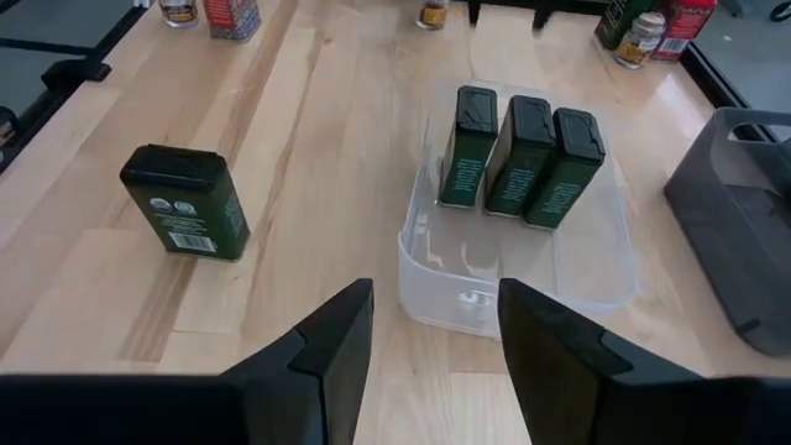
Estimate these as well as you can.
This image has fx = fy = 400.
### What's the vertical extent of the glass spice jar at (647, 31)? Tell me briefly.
Its top is 6.2 cm up.

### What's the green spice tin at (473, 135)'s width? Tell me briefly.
It measures about 3.1 cm.

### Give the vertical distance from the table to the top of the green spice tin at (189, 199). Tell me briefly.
It reaches 8.3 cm.

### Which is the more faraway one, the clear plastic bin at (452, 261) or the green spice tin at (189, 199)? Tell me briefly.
The farther one is the clear plastic bin.

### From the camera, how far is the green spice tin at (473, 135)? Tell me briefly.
Its depth is about 28.6 cm.

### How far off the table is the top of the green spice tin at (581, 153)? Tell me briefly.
It reaches 8.6 cm.

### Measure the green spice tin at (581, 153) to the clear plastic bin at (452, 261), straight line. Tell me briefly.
Best guess: 12.2 cm.

